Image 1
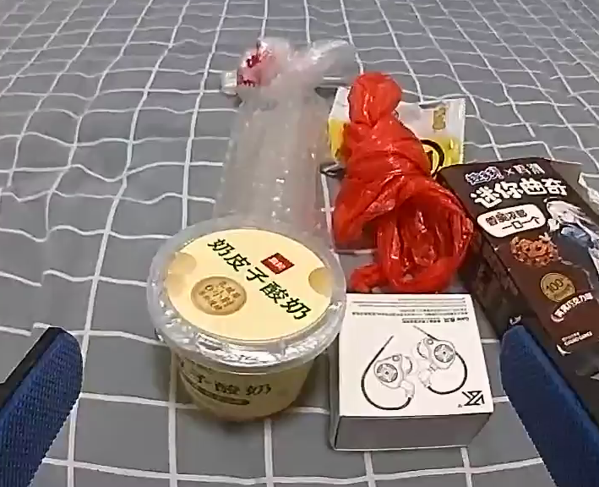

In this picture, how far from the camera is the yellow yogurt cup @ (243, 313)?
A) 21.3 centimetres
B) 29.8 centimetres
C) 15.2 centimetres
A)
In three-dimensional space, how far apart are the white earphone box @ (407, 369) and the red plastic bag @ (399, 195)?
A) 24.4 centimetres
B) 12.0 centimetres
B)
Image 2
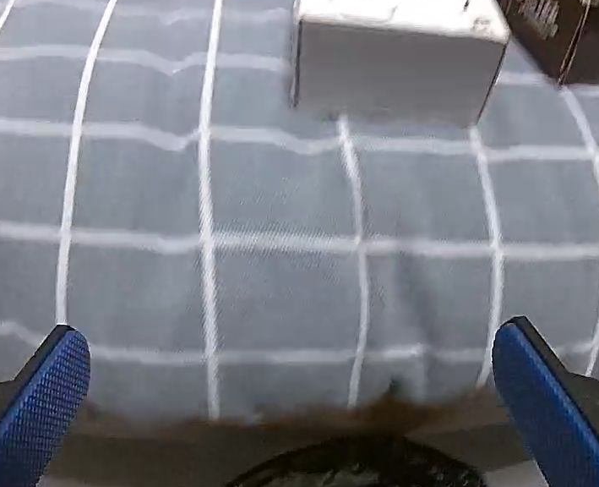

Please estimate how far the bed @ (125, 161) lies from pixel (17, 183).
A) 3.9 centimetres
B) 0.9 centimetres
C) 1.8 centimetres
A)
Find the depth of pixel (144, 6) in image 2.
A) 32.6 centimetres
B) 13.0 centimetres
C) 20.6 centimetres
C)
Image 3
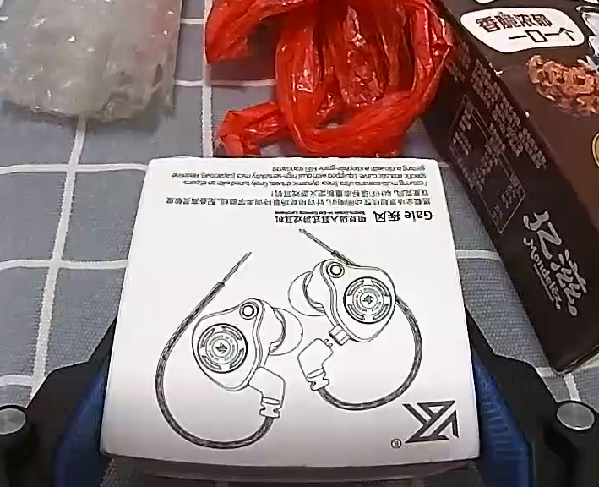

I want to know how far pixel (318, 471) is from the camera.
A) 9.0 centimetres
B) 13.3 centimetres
A)
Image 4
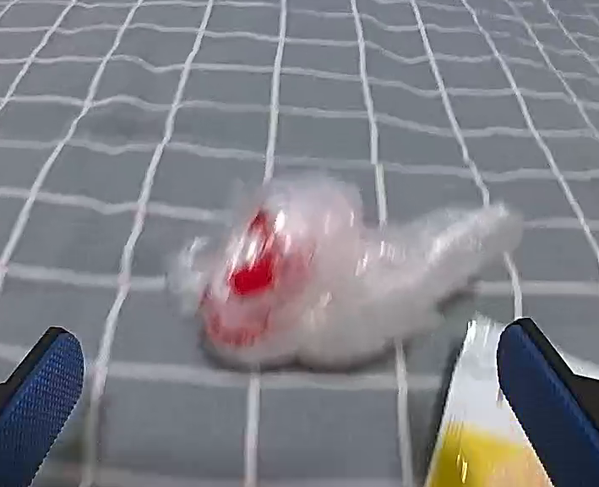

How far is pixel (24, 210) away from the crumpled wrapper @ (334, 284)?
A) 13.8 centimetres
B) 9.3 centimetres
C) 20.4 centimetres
A)
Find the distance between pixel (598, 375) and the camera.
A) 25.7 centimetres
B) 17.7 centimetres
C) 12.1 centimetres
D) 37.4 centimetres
B)
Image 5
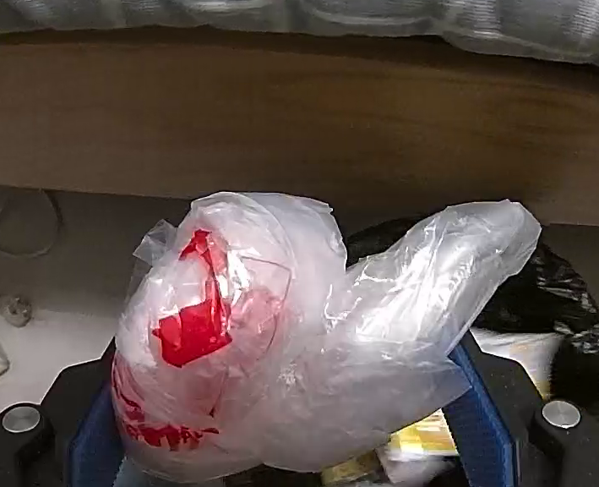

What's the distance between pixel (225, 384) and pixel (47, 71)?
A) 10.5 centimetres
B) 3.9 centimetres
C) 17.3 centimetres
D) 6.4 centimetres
C)
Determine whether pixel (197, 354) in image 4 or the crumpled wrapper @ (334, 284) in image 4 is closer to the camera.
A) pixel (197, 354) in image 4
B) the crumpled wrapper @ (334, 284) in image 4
B)
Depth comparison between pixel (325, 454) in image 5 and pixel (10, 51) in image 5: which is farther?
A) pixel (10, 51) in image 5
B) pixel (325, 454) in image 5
A)
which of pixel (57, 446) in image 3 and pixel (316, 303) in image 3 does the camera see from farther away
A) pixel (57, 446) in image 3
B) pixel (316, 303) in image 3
B)
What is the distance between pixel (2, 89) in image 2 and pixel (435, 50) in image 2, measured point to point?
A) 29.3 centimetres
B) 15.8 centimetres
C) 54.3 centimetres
B)
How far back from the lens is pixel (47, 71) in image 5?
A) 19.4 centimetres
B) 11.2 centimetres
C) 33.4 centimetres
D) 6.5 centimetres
A)
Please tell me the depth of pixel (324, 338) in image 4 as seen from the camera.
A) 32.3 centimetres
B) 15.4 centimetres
B)
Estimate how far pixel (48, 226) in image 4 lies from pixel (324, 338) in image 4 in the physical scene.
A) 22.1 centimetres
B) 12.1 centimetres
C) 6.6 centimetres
B)
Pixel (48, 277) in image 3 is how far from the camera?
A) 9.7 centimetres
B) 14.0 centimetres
B)
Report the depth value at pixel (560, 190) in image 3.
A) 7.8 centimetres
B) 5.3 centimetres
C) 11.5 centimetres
C)
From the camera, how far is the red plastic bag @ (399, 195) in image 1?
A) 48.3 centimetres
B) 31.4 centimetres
B)
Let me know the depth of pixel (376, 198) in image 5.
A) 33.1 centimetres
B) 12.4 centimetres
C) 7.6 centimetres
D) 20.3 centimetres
A)
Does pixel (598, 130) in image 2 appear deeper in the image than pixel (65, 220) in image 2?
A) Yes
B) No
A)
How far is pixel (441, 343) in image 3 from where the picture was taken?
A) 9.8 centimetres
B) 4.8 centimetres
A)
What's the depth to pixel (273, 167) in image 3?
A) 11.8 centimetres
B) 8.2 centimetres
A)
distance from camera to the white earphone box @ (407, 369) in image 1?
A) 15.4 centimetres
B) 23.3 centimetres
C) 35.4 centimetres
B)
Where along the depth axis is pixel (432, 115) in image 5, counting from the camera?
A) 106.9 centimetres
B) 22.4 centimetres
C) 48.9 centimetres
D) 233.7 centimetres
B)
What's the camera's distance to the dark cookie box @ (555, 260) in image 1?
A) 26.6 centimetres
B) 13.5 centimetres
A)
